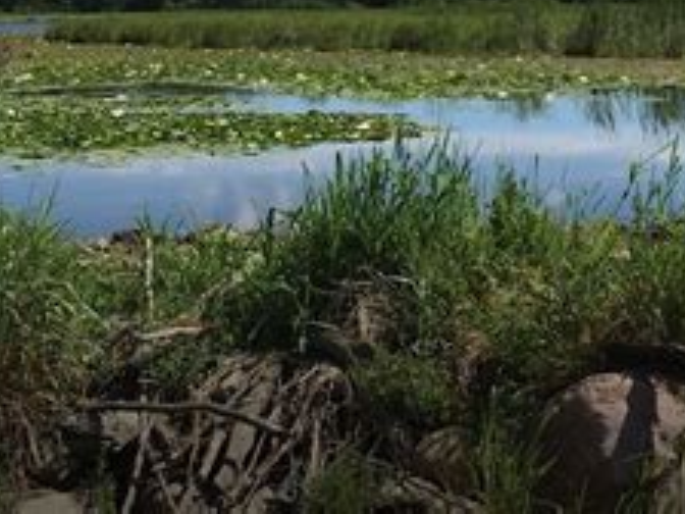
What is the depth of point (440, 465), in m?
3.996
